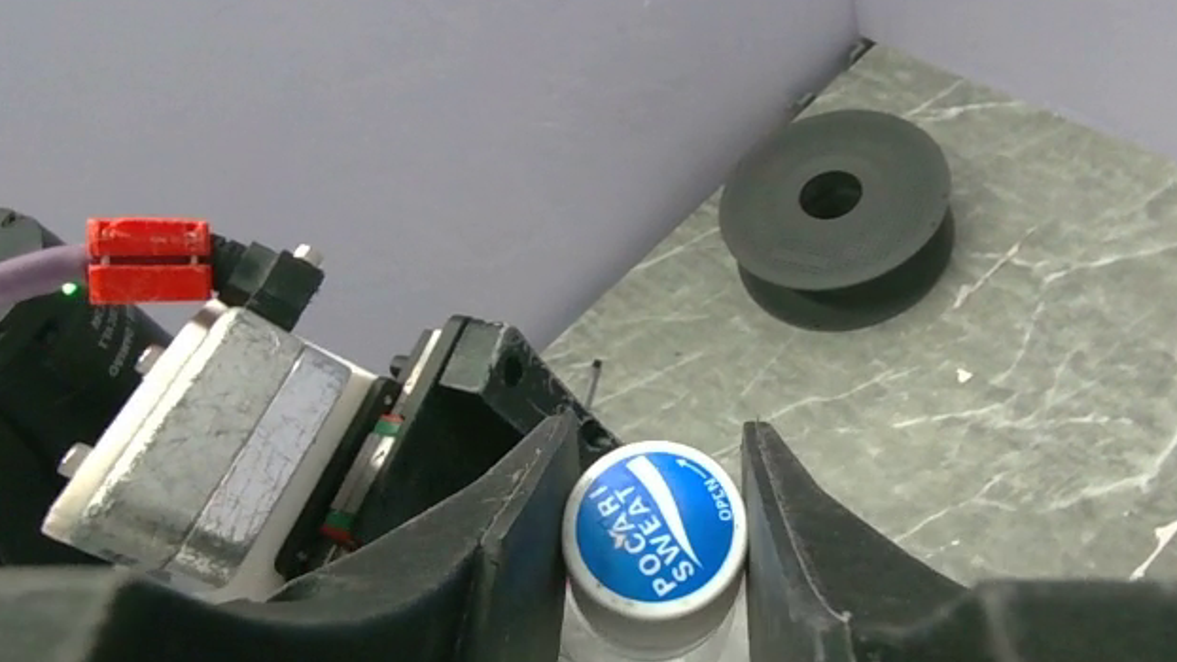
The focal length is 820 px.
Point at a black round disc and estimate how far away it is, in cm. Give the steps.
Pixel: (833, 201)
Edges: (727, 247), (948, 196)
Size in pixels = √((948 − 727)² + (247 − 196)²) = 227 px
Real size ≈ 18.7 cm
Distance from the camera = focal length × real size / size in pixels = 820 × 18.7 / 227 = 67.6 cm
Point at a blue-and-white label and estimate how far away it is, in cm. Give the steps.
Pixel: (655, 522)
Edges: (600, 581), (710, 471)
Size in pixels = √((710 − 600)² + (581 − 471)²) = 156 px
Real size ≈ 2.2 cm
Distance from the camera = focal length × real size / size in pixels = 820 × 2.2 / 156 = 11.6 cm
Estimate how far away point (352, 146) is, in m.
0.605
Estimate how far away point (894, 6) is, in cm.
83.9
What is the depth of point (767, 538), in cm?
9.4
